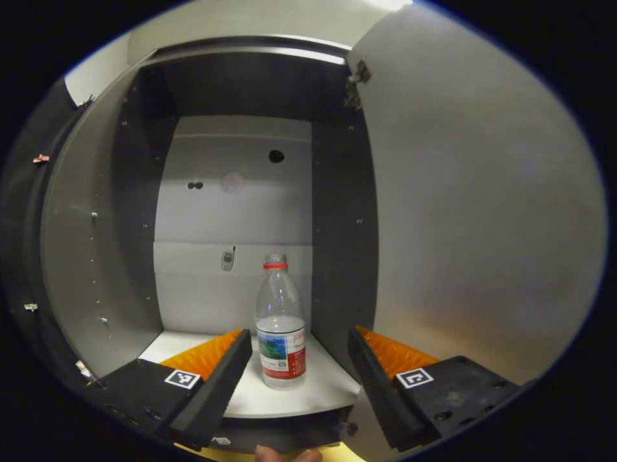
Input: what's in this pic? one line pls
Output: A wide-angle view from a gripper facing an open cabinet with a clear plastic bottle standing inside.
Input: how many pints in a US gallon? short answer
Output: There are 8 US pints in a US gallon.
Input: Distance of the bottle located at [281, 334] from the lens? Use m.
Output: Its depth is about 0.21 m.
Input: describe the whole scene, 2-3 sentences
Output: A gripper with orange fingers and black-and-white square markers points into an open cabinet with dark side walls and a pale back panel. A clear plastic bottle with a printed label stands on the white bottom surface. The cabinet doors are swung open on both sides.
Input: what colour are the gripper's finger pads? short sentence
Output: The gripper's finger pads are orange.
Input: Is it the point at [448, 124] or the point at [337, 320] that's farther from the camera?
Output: Probably the point at [337, 320].
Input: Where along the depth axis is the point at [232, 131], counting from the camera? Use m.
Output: The point at [232, 131] sits about 0.44 m away.
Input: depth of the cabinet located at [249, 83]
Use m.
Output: I'd estimate 0.29 m.
